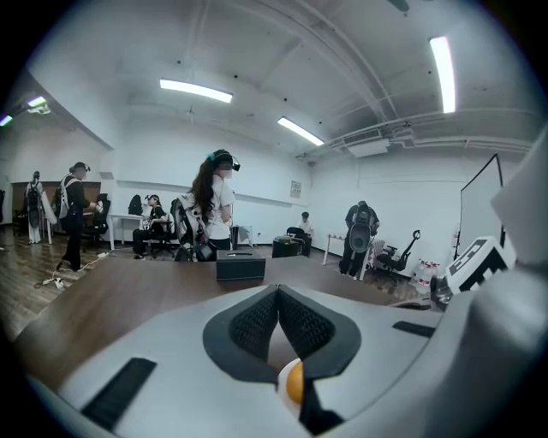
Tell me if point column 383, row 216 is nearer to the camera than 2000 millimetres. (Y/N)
N.

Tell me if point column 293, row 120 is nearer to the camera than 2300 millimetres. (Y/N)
N.

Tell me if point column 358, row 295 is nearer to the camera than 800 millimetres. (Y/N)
Y.

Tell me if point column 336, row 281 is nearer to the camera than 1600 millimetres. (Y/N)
Y.

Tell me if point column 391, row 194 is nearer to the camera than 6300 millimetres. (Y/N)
Y.

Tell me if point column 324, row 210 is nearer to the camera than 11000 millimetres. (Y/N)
Y.

